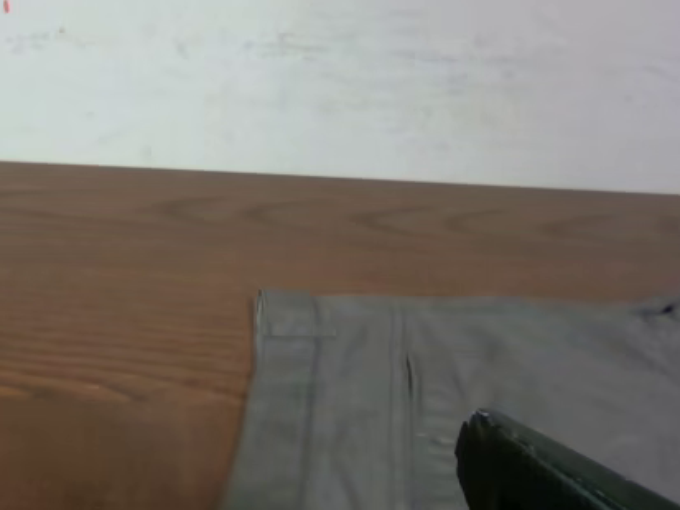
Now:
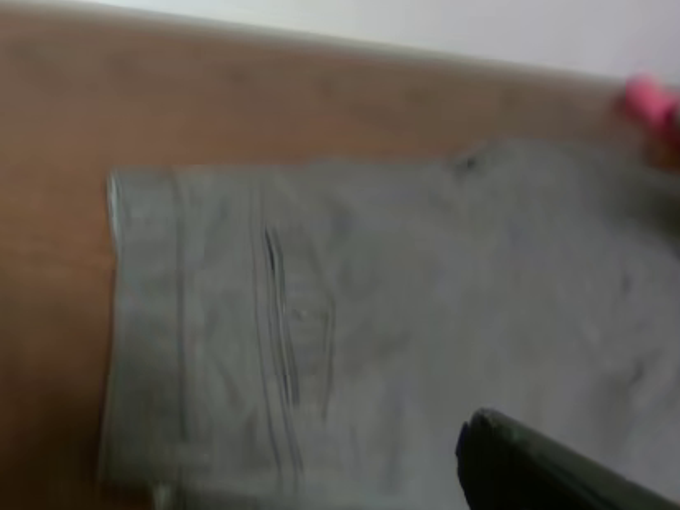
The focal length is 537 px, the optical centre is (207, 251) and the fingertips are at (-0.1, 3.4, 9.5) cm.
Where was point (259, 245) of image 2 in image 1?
[398, 370]
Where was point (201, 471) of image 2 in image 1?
out of view
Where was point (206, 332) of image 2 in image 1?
[333, 444]
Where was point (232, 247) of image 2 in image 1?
[370, 369]
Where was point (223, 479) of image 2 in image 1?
out of view
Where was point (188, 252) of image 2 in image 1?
[323, 369]
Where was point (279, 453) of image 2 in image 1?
out of view
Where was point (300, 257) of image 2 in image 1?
[443, 386]
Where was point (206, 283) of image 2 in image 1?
[338, 399]
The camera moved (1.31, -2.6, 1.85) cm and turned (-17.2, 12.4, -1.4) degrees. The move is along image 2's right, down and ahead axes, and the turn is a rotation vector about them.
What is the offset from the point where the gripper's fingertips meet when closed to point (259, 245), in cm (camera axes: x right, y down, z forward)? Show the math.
In image 1: (398, 370)
Lens distortion: small
Without the rotation = (398, 370) rotated by (17.2, -12.4, 1.4) degrees = (271, 207)
Disparity in y = 207 − 245 = -38 px
Pixels from centre = 207 − 251 = -44 px
Depth = (focal length × move down − pixels from centre × move ahead) / disparity = (537 × (-2.6) − (-44) × 1.85) / (-38) = (-1396.2 − (-81.4)) / (-38) = -1314.8 / (-38) = 34.6 cm
Right of the camera = (x − centre x) × depth / focal length = (259 − 207) × 34.6 / 537 = 3.4 cm
Down from the camera = (y − centre y) × depth / focal length = (245 − 251) × 34.6 / 537 = -0.4 cm
Offset = (right, down, depth) − fingertips = (3.4, -0.4, 34.6) − (-0.1, 3.4, 9.5) = (3.5, -3.8, 25.1) cm
Between the fingers? no
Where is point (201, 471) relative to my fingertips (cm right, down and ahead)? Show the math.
In image 1: out of view, so can't triangulate
Estimated depth ≈ 24.3 cm
Right of the camera = (x − centre x) × depth / focal length = (201 − 207) × 24.3 / 537 = -0.3 cm
Down from the camera = (y − centre y) × depth / focal length = (471 − 251) × 24.3 / 537 = 10.0 cm
Offset = (right, down, depth) − fingertips = (-0.3, 10.0, 24.3) − (-0.1, 3.4, 9.5) = (-0.2, 6.6, 14.8) cm
Between the fingers? no
